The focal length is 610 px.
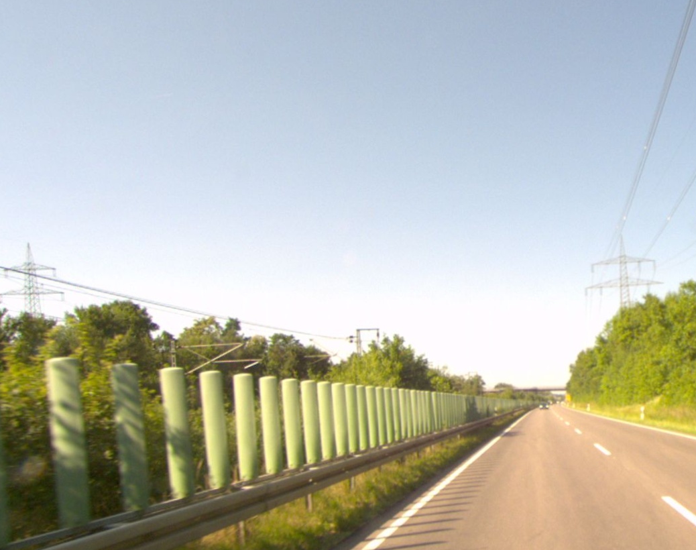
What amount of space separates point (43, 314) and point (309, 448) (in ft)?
189

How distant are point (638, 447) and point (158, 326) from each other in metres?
70.7

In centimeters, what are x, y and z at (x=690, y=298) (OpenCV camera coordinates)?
(2553, 101, 4186)

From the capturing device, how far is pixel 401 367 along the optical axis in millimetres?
25634

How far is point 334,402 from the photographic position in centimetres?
1048

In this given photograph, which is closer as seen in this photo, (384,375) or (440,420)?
(440,420)

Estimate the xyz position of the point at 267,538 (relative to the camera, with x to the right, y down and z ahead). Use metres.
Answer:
(-0.95, 3.17, 7.56)

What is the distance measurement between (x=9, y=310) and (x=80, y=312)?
27.6 feet

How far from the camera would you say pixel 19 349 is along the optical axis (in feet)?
186

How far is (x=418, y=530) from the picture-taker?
7805 mm

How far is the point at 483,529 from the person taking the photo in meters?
7.44

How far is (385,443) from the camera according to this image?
41.9ft

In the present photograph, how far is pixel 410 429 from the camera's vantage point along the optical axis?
15.3 m

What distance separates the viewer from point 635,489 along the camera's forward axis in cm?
957

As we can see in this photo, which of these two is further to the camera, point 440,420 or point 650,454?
point 440,420

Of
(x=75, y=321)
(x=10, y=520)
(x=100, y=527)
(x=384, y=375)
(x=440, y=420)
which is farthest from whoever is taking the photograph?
(x=75, y=321)

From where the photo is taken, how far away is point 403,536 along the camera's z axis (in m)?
7.44

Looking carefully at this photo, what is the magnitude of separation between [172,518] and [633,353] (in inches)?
2691

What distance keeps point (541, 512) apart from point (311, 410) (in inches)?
145

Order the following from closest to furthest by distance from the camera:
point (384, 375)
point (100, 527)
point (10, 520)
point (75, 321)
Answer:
point (10, 520) → point (100, 527) → point (384, 375) → point (75, 321)

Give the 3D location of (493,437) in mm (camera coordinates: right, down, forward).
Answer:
(6663, 7384, 27411)

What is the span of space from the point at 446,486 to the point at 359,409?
2.34m
